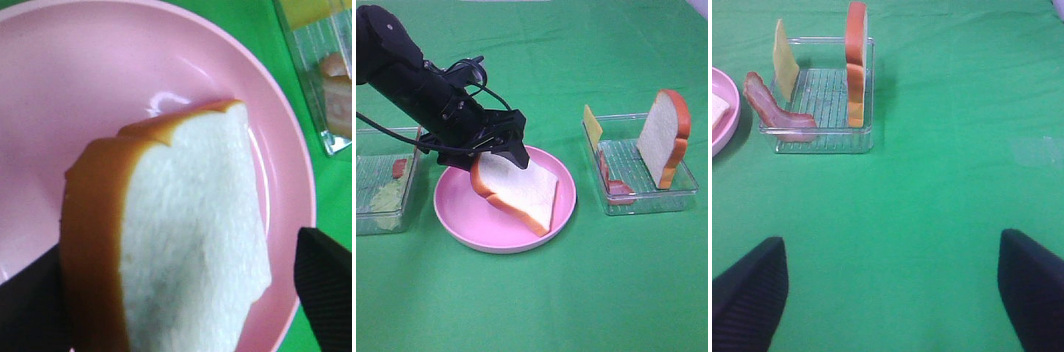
- How far off is the plate at 34,110 from whoever took this picture? Tell me briefly.
- Somewhere near 16.2 cm.
- am i right that the surface at 17,87 is further from camera than the surface at 334,186
- No
- How far back from the lens is the surface at 41,133? Tell me briefly.
- About 16.5 cm.
- The surface at 84,23 or the surface at 27,273: which one is farther away from the camera? Answer in a sentence.
- The surface at 84,23 sits farther back.
